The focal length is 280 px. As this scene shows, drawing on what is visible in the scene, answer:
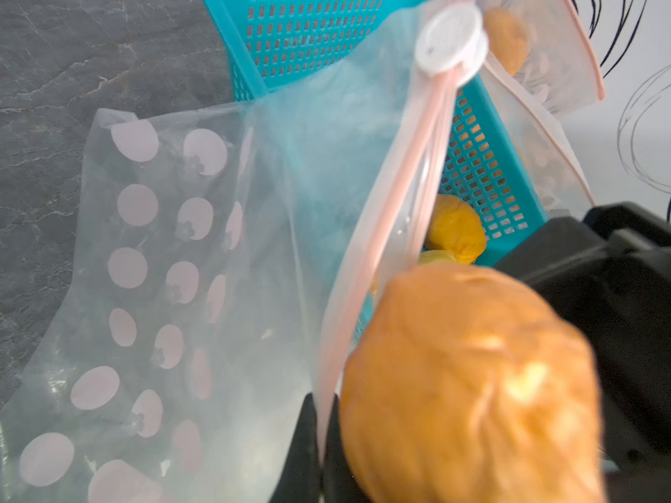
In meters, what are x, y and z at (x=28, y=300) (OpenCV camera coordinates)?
(-0.216, 0.032, 0.183)

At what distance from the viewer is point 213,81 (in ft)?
0.92

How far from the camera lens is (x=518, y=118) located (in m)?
0.29

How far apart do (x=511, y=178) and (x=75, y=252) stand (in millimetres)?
412

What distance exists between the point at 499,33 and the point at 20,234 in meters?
0.55

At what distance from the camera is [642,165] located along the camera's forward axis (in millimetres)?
532

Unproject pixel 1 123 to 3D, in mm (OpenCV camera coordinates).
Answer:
(-249, -89, 194)

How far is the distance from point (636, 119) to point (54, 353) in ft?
2.77

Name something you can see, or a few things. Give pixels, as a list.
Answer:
- clear zipper bag (179, 260)

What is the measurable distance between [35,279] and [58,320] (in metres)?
0.03

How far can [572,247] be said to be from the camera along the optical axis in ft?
0.34

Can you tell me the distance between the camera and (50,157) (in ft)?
0.67

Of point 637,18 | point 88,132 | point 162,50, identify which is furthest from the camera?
point 637,18

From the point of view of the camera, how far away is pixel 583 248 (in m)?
0.10

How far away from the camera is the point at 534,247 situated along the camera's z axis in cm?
10.6

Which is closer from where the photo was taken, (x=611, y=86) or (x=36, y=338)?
(x=36, y=338)

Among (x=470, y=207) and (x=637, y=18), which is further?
(x=637, y=18)

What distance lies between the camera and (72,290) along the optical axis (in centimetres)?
19.6
